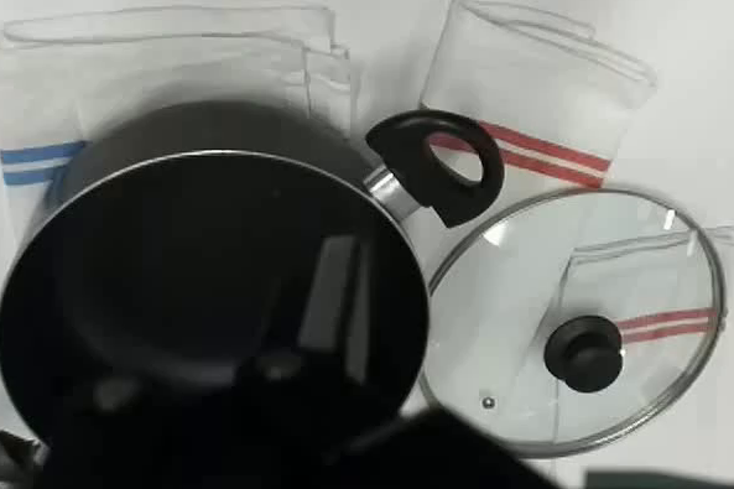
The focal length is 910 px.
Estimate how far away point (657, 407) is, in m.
0.764
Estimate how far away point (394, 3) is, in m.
0.570
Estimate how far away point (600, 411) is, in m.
0.752
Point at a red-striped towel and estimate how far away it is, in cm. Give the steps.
Location: (532, 74)
Edges: (497, 213), (562, 17)
Size in pixels = √((562 − 497)² + (213 − 17)²) = 206 px
Physical size ≈ 14.5 cm
Distance = focal length × physical size / size in pixels = 910 × 14.5 / 206 = 64.1 cm
